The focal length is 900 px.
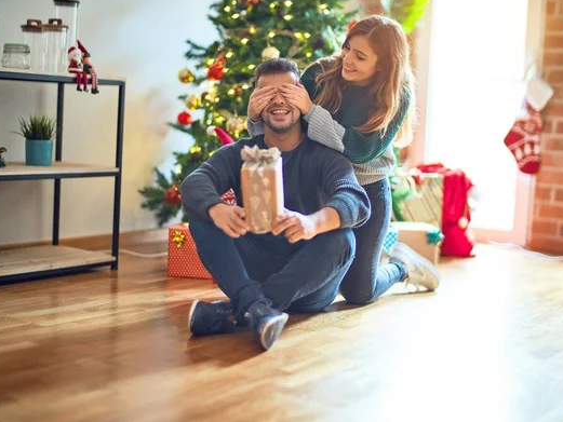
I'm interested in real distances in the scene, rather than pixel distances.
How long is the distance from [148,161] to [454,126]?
1.64 meters

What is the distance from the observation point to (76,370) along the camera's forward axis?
219 centimetres

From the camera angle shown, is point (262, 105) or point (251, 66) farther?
point (251, 66)

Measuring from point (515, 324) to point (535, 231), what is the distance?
1.79m

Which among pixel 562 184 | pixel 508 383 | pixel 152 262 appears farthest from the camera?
pixel 562 184

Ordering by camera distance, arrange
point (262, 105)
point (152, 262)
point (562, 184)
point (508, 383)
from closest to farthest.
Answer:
point (508, 383) < point (262, 105) < point (152, 262) < point (562, 184)

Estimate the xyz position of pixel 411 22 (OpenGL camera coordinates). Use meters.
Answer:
(0.63, 0.92, -4.38)

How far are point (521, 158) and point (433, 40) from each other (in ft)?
2.69

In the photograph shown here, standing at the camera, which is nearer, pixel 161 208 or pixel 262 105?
pixel 262 105

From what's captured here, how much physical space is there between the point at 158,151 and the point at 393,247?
162 centimetres

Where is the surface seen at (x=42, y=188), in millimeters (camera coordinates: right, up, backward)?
(-1046, 99, -3958)

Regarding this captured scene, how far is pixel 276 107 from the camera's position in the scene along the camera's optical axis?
8.71ft

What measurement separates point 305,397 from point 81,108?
244 cm

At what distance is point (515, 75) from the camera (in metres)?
4.66

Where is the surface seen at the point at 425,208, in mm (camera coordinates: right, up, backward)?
(685, 10, -4315)

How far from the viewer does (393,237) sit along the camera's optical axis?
3.53 metres

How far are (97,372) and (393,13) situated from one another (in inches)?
110

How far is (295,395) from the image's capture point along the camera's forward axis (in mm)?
2063

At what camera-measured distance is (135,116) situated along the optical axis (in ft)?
14.5

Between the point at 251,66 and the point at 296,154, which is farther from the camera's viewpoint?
the point at 251,66

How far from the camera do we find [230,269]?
253cm

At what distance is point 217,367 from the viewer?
226cm

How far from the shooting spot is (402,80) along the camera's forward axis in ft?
9.54
